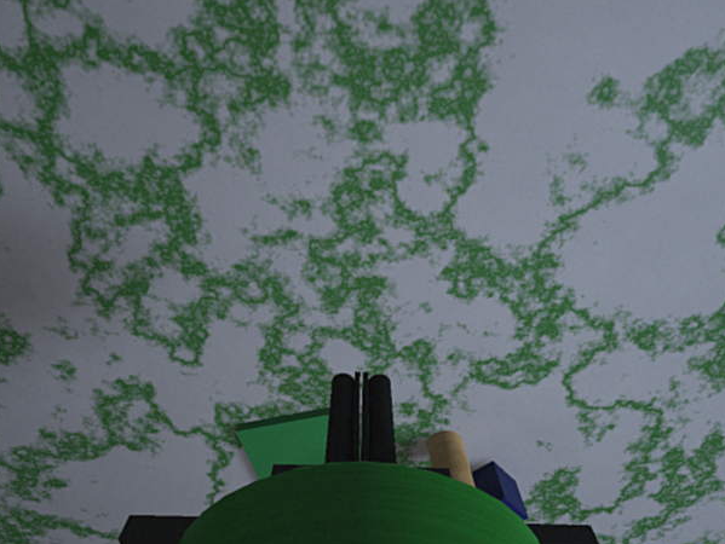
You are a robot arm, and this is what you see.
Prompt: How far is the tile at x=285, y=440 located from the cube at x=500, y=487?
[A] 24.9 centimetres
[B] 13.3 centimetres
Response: B

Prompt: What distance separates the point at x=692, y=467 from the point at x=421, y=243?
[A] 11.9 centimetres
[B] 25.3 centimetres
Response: B

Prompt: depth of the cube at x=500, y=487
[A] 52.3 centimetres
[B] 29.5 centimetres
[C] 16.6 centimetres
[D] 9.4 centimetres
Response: B

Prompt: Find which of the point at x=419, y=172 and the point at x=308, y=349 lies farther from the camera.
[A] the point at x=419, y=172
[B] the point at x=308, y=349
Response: B

